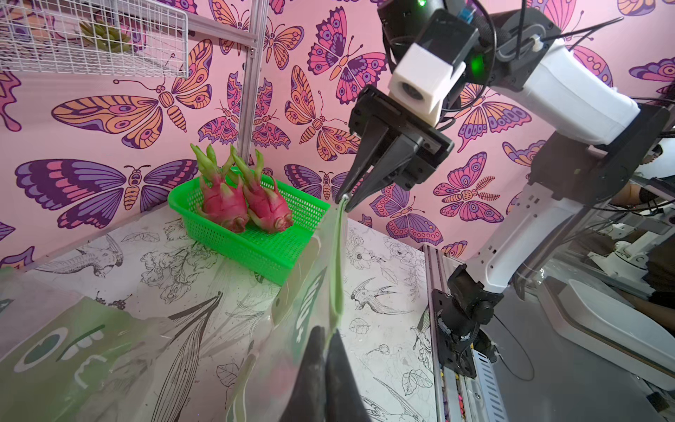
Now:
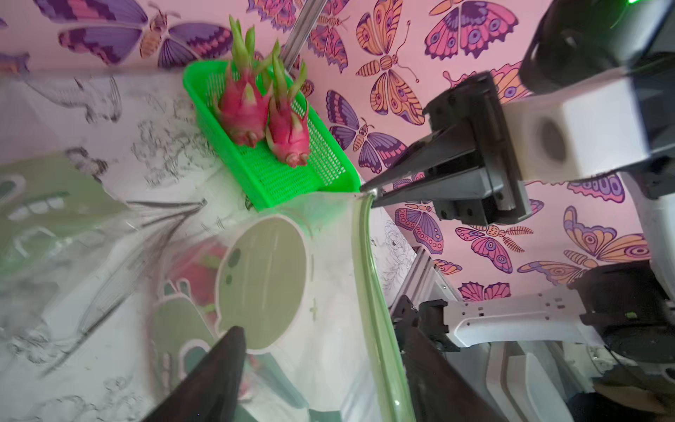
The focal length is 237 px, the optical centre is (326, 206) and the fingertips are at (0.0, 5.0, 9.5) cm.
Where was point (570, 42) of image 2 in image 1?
[399, 44]
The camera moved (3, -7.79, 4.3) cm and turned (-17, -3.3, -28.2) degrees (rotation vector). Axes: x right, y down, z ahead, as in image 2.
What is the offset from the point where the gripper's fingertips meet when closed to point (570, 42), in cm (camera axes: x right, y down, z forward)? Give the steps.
Match in image 1: (399, 44)
Lens distortion: small, but non-square pixels can throw off triangulation
Depth by eye ≈ 16.0 cm
Right of the camera ≈ 16.6 cm
Down from the camera ≈ -10.4 cm
From the fingertips = (right, down, depth) - fingertips = (16.6, -10.4, 16.0) - (0.0, 5.0, 9.5) = (16.6, -15.4, 6.5) cm
Would the fingertips close on that exact spot? no
